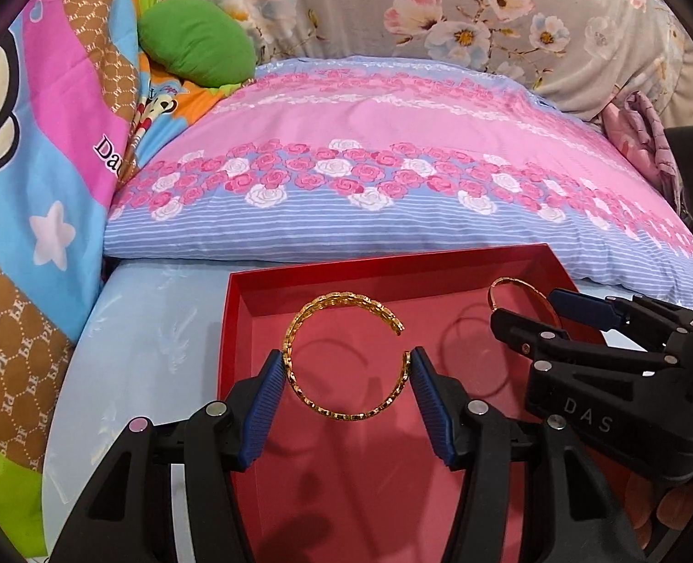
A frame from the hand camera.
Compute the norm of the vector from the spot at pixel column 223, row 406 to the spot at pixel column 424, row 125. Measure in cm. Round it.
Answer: 42 centimetres
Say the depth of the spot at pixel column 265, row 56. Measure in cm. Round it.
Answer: 64 centimetres
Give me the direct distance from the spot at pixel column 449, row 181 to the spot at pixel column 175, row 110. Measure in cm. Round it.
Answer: 45 centimetres
